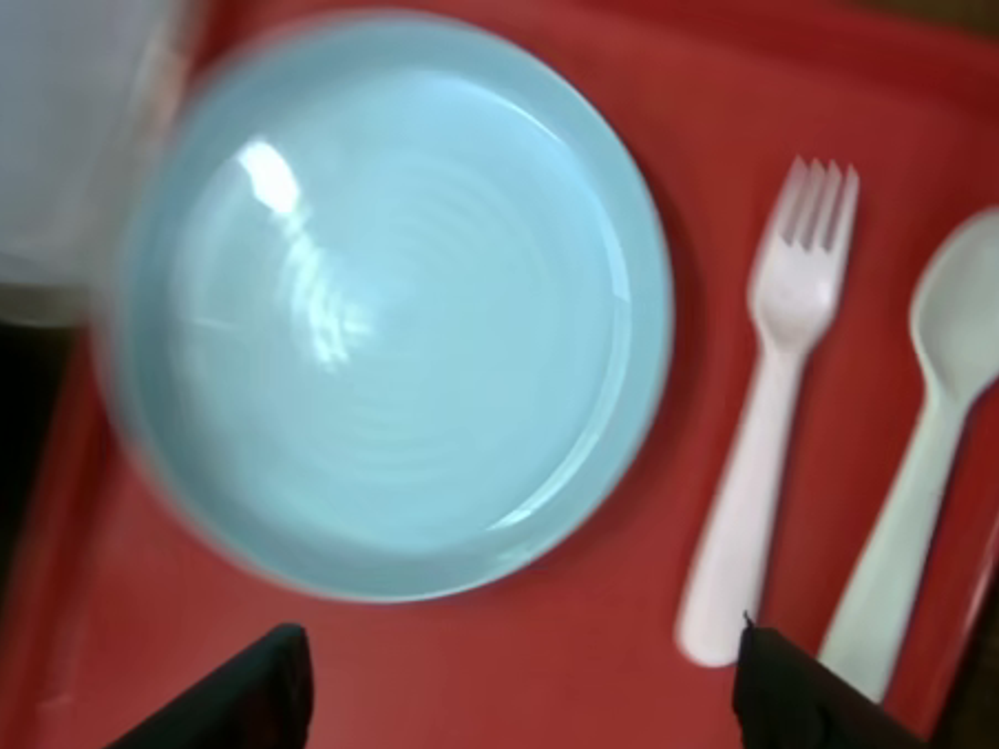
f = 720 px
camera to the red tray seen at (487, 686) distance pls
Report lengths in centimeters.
24.7 cm
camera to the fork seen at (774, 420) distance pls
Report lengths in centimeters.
22.7 cm
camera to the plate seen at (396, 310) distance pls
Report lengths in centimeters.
24.9 cm
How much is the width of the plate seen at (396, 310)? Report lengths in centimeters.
18.7 cm
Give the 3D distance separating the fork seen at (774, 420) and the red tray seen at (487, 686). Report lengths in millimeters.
132 mm
